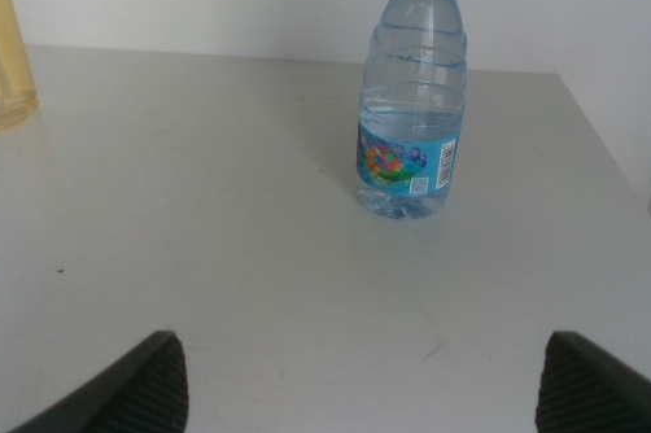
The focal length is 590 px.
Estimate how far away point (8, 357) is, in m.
0.29
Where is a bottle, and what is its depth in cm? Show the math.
Pixel: (411, 99)
Edge pixels: (361, 95), (463, 102)
Size in pixels = √((463 - 361)² + (102 - 95)²) = 102 px
True size ≈ 6.2 cm
Depth = focal length · true size / size in pixels = 590 · 6.2 / 102 = 35.9 cm
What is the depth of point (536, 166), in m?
0.46
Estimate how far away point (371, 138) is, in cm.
36.4
